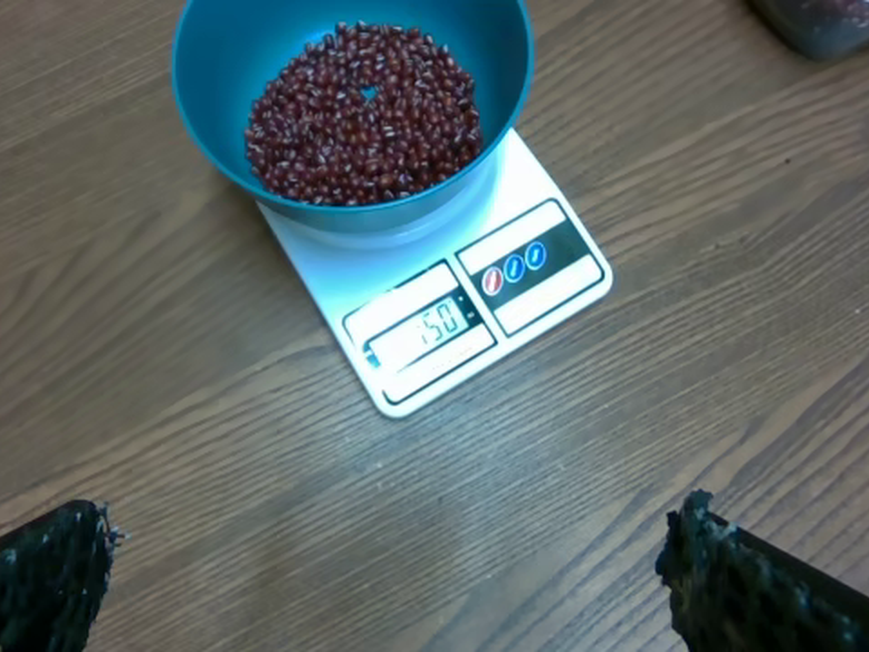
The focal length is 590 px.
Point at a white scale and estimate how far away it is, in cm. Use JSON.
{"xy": [439, 292], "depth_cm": 32.5}
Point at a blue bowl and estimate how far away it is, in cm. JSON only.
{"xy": [241, 37], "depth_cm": 31.2}
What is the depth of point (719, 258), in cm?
34.6
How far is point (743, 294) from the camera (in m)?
0.340
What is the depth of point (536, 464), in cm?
31.8
